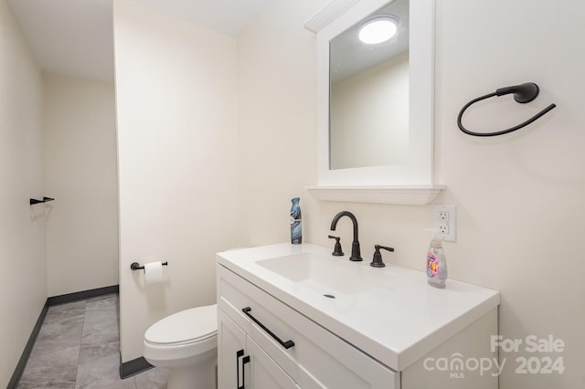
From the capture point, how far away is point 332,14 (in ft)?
4.22

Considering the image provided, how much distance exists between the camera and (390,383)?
528 millimetres

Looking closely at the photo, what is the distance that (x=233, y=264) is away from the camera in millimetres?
1168

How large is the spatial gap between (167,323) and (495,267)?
165 centimetres

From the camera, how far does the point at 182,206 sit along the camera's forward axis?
2016 mm

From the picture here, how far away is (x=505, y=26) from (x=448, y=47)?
0.53 feet

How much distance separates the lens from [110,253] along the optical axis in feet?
10.3

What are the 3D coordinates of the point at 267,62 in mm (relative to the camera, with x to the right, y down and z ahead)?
(-176, -925, 1873)

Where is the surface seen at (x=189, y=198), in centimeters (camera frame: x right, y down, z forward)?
(-79, 3, 205)

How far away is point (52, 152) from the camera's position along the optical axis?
2871 mm

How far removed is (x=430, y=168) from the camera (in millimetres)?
965

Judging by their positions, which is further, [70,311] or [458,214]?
[70,311]

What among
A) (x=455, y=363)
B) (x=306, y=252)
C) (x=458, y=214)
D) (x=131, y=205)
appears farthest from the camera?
(x=131, y=205)

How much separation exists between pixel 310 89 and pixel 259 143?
64 cm

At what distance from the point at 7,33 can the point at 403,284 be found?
269cm

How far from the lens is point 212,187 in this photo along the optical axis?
2154 mm

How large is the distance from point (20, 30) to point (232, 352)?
2848 millimetres

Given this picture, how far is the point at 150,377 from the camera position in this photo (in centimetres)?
176

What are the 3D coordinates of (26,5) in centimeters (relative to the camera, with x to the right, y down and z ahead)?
(-182, -130, 183)

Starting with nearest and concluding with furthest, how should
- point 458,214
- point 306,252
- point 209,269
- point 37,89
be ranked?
point 458,214, point 306,252, point 209,269, point 37,89

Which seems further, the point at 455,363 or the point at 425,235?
the point at 425,235

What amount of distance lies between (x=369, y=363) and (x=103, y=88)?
3818mm

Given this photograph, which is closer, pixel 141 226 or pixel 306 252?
pixel 306 252
